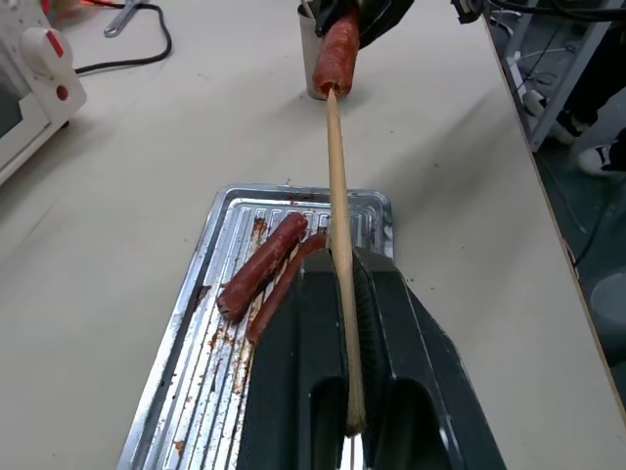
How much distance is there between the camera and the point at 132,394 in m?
0.21

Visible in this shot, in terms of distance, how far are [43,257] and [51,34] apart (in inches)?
7.35

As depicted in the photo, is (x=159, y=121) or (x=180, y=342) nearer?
(x=180, y=342)

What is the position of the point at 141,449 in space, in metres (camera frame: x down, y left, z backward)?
(0.105, 0.083, -0.186)

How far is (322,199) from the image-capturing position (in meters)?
0.30

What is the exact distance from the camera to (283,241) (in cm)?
26.0

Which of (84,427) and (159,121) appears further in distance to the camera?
(159,121)

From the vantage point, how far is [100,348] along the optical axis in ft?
0.75

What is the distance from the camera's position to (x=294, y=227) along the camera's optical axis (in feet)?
0.89

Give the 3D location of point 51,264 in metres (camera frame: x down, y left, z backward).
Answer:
(0.021, 0.187, -0.273)

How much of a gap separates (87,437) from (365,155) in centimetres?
28.4

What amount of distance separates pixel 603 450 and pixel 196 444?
20.3 cm

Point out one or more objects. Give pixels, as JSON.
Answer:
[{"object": "grey cup", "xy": [309, 67]}]

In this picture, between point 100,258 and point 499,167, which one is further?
point 499,167

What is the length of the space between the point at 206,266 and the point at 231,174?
100mm

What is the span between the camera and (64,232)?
29.5cm

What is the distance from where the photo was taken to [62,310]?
0.25 m

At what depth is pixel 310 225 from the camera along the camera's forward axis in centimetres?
28.5
